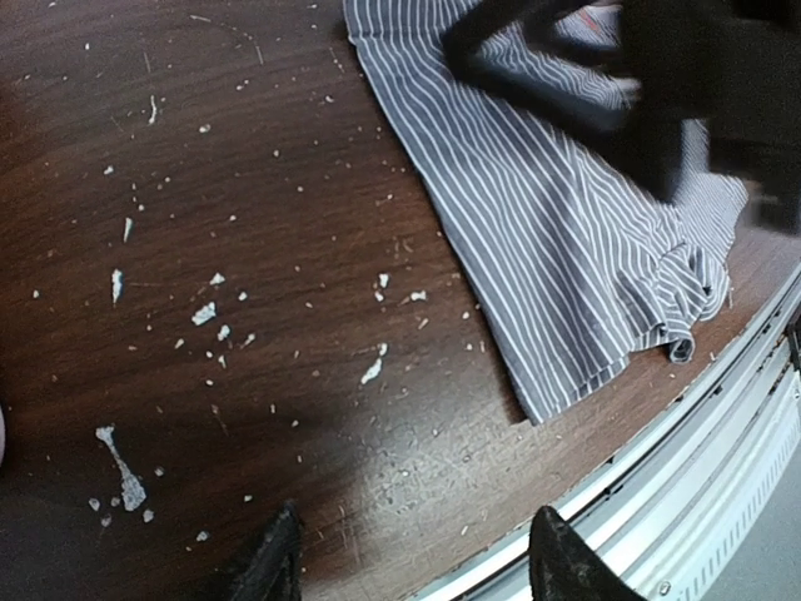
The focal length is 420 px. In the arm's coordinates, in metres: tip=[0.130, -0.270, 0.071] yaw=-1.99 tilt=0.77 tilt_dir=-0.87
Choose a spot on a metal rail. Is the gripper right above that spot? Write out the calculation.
Metal rail: pixel (700, 463)
Where the gripper would land: (353, 486)
Gap right in the image: about 0.234 m
Gap up in the image: about -0.016 m (measured parallel to the ground, though from here the point appears above the landing spot)
Image right, in the arm's axes = (cos(yaw), sin(yaw)) = (cos(-1.99), sin(-1.99)) = (-0.407, -0.913)
Image up, in the arm's axes = (-sin(yaw), cos(yaw)) = (0.913, -0.407)
Move = gap right * image right + gap up * image up = 0.234 * (-0.407, -0.913) + (-0.016) * (0.913, -0.407) = (-0.110, -0.207) m
Goal = tip + move = (0.130, -0.270) + (-0.110, -0.207) = (0.020, -0.477) m
Length of the move = sqrt((-0.110)^2 + (-0.207)^2) = 0.234 m
Lined up (within 0.02 m)? 0.234 >= 0.02, so no
